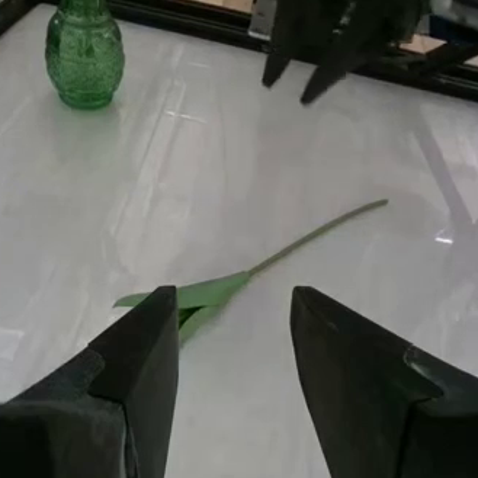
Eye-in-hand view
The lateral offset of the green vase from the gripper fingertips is 4 inches left.
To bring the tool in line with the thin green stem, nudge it right.
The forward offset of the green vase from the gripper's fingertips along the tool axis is 14 inches.
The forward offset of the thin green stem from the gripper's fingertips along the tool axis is 12 inches.
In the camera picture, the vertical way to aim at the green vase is up.
